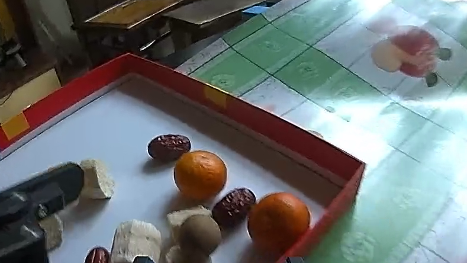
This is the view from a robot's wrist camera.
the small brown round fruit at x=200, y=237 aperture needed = 2 cm.
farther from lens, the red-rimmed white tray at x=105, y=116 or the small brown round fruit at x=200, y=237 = The red-rimmed white tray.
